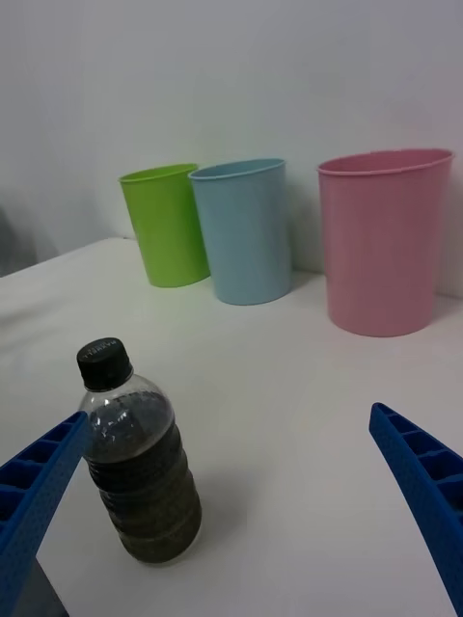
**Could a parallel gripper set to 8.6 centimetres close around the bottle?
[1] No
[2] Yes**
2

